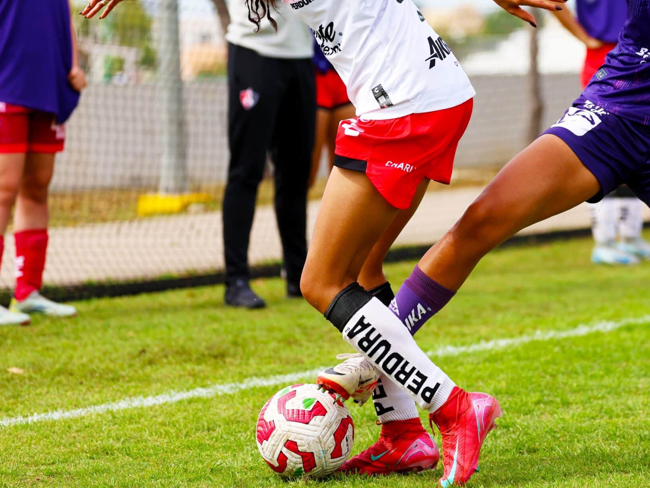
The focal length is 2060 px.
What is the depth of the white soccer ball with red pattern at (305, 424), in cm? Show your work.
Endpoints: (256, 430), (354, 430)
Actual size ~ 31.2 cm
Size in pixels = 354 - 256 = 98 px
Distance = focal length * actual size / size in pixels = 2060 * 31.2 / 98 = 655.8 cm
